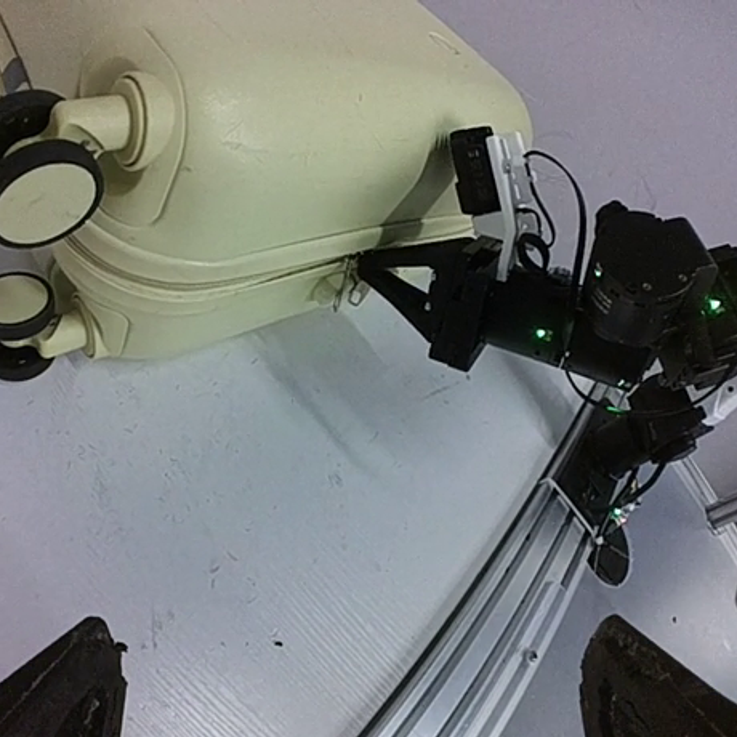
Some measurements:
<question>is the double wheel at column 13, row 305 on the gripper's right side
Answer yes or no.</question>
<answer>no</answer>
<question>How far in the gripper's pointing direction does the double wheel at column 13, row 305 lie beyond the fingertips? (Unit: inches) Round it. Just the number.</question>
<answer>8</answer>
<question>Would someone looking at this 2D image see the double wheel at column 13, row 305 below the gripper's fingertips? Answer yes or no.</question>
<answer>no</answer>
